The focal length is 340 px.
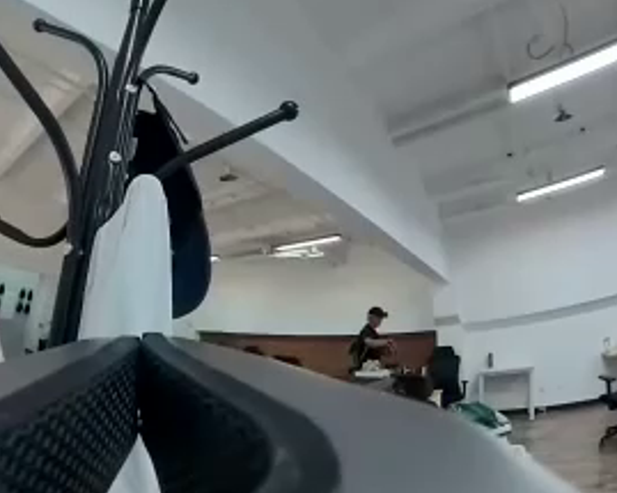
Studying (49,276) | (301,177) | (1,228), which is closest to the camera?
(1,228)

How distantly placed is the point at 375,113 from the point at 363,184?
122.5 centimetres

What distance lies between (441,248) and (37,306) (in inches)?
288.65

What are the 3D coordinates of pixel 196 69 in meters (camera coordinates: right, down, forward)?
(-0.413, -0.719, 1.252)

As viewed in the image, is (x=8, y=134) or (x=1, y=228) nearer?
(x=1, y=228)

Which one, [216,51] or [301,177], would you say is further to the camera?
[301,177]

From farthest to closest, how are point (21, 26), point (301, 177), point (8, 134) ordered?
point (8, 134), point (301, 177), point (21, 26)

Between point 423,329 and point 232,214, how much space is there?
11.609 ft

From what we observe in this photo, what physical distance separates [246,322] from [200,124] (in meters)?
5.92

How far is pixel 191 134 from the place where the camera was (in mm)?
1418

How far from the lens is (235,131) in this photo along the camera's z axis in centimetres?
35.3

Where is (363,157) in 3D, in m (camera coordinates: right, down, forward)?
(0.468, -0.704, 2.945)

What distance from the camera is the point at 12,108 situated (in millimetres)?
2774

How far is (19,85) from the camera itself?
0.638 ft

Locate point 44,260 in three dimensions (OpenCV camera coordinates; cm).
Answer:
(-458.3, 47.5, 505.9)

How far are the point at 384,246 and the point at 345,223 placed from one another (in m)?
0.88

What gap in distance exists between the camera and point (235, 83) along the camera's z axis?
1.49 m

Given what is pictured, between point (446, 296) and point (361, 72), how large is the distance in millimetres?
3970

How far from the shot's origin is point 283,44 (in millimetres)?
2063

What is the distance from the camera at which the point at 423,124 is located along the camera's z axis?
12.675 feet

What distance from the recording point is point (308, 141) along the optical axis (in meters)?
2.06

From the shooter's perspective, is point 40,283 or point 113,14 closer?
point 113,14

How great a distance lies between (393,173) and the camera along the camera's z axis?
3726 millimetres
